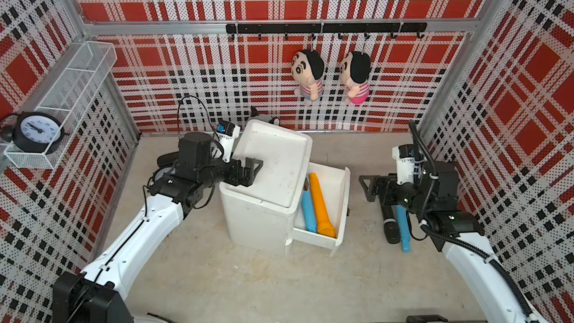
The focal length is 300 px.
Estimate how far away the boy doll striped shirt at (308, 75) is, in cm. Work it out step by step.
Real size ≈ 16.4 cm
Edges: (308, 49), (308, 101)
Size in the image = 101 − 49 = 52 px
Depth = focal length × real size ÷ size in the image = 300 × 16.4 ÷ 52 = 94.6 cm
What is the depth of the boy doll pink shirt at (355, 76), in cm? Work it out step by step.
Real size ≈ 16.8 cm
Edges: (355, 50), (355, 103)
Size in the image = 103 − 50 = 53 px
Depth = focal length × real size ÷ size in the image = 300 × 16.8 ÷ 53 = 95.1 cm
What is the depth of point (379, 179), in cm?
70.2
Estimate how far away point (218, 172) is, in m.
0.680
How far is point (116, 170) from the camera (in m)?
1.144
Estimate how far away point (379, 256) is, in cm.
91.3
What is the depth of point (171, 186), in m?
0.571
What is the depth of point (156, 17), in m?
0.905
